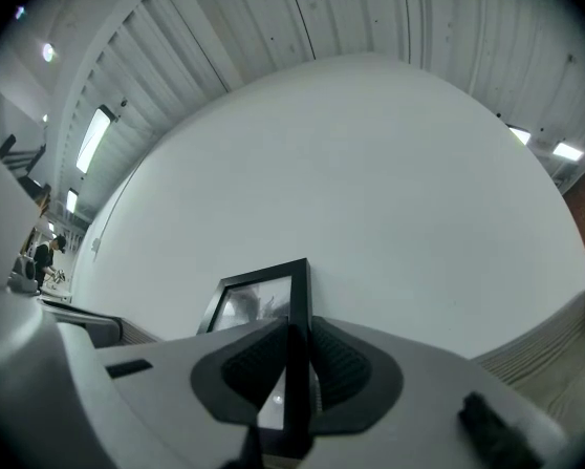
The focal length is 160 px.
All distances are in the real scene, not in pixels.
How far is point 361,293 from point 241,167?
29.8cm

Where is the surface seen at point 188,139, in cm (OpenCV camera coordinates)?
(-49.3, -44.9, 61.2)

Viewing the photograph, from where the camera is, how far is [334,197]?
0.192 metres

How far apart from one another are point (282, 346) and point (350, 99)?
0.487 metres

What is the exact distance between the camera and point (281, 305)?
0.134 metres

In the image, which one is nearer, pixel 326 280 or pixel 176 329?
pixel 326 280

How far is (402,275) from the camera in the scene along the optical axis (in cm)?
12.9

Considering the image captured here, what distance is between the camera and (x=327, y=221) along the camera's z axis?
0.590ft

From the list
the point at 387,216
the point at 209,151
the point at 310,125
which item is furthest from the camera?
the point at 209,151

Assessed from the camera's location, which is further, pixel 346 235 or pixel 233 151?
pixel 233 151

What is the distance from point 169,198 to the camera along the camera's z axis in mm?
370

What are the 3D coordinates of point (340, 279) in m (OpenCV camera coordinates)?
(0.047, 0.044, 0.147)

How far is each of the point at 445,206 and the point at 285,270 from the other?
198mm

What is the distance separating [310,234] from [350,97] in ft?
1.290

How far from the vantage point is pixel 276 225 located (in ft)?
0.664

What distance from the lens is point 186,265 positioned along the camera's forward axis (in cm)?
22.9

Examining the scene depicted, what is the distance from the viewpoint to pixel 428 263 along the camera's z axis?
123mm

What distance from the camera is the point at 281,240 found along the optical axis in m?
0.190

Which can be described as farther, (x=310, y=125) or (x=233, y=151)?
(x=233, y=151)

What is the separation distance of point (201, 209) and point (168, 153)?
0.702 meters

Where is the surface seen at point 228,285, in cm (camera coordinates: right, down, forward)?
(-7.1, 5.6, 16.3)

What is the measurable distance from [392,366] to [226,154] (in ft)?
1.443

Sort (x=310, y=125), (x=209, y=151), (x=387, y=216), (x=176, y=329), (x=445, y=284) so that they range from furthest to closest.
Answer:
(x=209, y=151)
(x=310, y=125)
(x=176, y=329)
(x=387, y=216)
(x=445, y=284)
